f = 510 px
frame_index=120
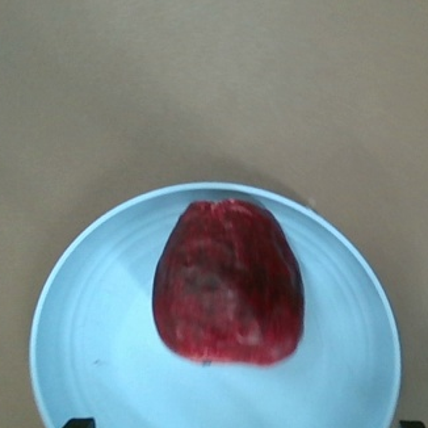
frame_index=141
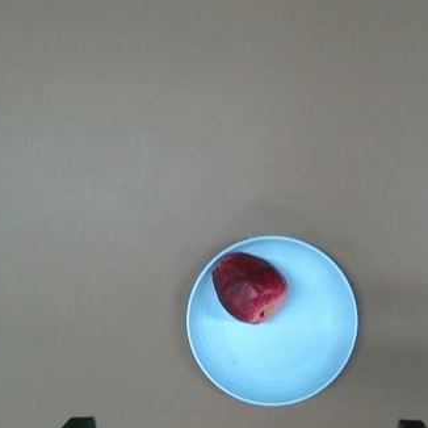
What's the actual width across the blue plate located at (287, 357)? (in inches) roughly 7.9 inches
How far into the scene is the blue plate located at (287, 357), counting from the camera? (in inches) roughly 24.2 inches
